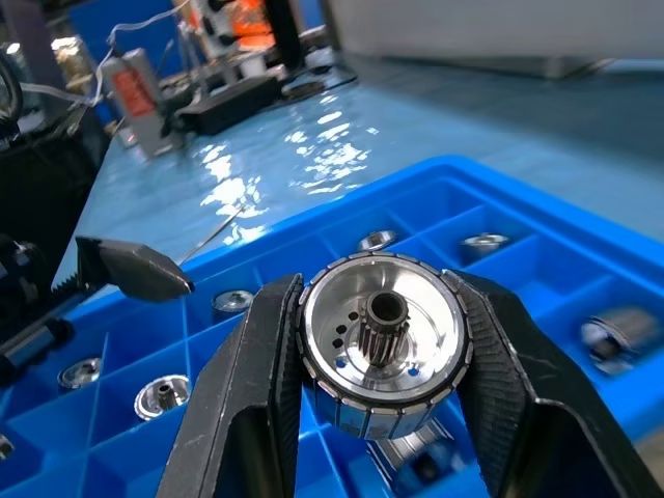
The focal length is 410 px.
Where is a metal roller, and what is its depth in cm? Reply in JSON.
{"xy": [384, 341], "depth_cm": 7.6}
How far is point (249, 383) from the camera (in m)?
0.064
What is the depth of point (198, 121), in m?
0.777
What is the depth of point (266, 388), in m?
0.063
